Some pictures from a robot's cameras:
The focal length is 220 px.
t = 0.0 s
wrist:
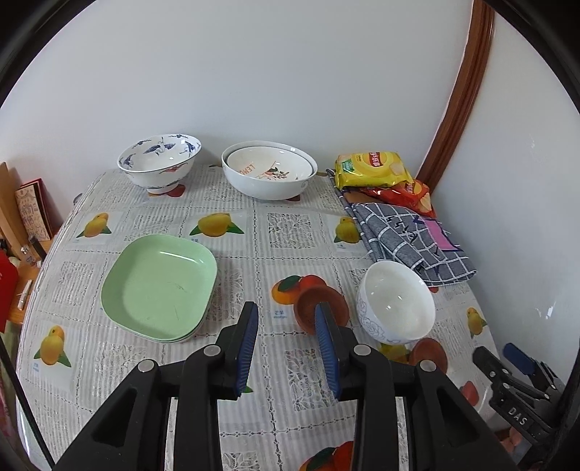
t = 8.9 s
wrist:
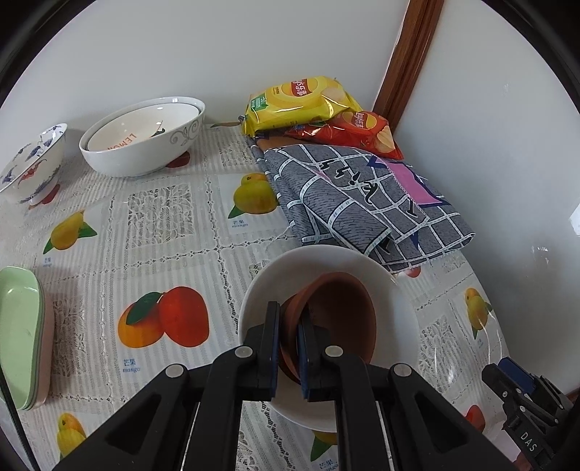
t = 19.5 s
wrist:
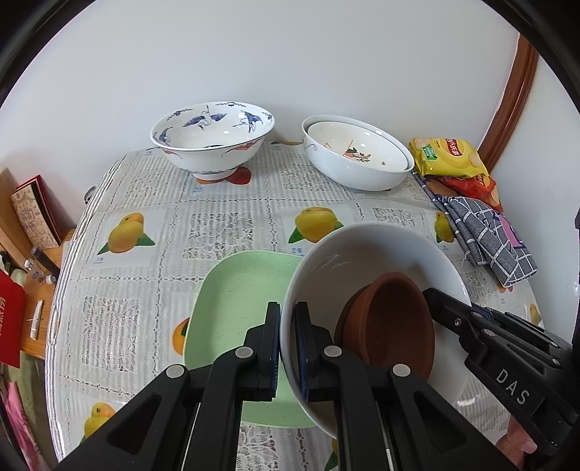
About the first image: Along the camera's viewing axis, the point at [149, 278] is 25.7 centimetres out.
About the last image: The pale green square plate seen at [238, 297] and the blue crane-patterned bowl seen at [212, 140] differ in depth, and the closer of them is the pale green square plate.
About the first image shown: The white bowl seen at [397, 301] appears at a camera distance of 30.8 centimetres.
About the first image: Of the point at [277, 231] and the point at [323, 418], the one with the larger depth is the point at [277, 231].
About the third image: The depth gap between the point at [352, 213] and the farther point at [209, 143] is 4.4 centimetres.
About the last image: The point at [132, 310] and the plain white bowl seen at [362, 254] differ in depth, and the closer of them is the plain white bowl seen at [362, 254].
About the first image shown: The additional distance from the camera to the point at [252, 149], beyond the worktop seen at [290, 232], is 8.6 centimetres.
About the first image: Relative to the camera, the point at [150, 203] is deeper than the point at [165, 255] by 8.5 centimetres.
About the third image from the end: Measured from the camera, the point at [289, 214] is 40.1 centimetres away.
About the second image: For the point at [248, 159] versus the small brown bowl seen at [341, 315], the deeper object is the point at [248, 159].
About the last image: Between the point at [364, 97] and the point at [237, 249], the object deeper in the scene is the point at [364, 97].
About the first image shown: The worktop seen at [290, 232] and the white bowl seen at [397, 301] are 21.1 centimetres apart.
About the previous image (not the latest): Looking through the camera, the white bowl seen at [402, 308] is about 14.3 centimetres away.
